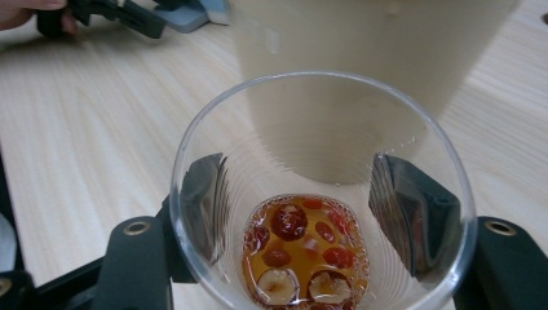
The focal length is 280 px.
point x=473, y=109 or point x=120, y=63 nearer to camera Point x=473, y=109
If you measured from the camera, would point x=26, y=261 or point x=106, y=91 be closer? Point x=26, y=261
Point x=157, y=26 — depth in mm? Roughly is fine. 277 mm
What's the z-distance of point x=53, y=29 from the camera in mm? Roughly is fine. 305 mm
Give me the depth of point x=193, y=80. Measure in mm. Roughly is fine. 262 mm
I want to know how far point x=106, y=91 is from point x=157, y=26. Measure in mm. Roughly is fine. 81 mm
